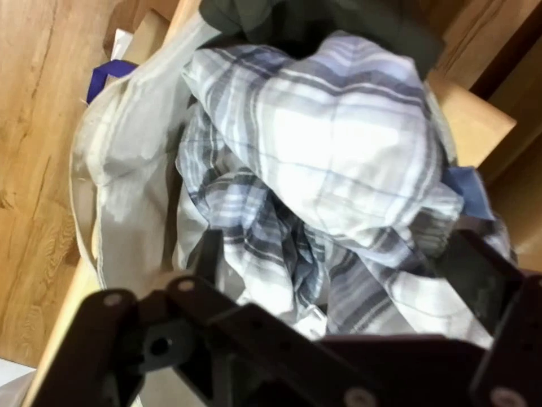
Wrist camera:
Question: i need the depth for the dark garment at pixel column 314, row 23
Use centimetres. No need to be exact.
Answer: 26 cm

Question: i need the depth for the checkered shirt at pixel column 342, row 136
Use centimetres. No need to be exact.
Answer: 20 cm

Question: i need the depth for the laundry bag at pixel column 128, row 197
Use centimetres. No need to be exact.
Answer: 32 cm

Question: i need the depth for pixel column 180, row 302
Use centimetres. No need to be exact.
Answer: 11 cm

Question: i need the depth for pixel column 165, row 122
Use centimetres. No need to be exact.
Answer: 33 cm

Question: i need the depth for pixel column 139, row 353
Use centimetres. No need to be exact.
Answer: 11 cm

